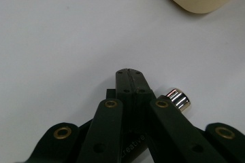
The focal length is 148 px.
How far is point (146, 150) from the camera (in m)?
0.087
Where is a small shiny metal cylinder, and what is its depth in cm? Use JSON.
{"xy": [178, 99], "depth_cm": 10.4}
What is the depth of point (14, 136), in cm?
10.6
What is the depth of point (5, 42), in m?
0.136
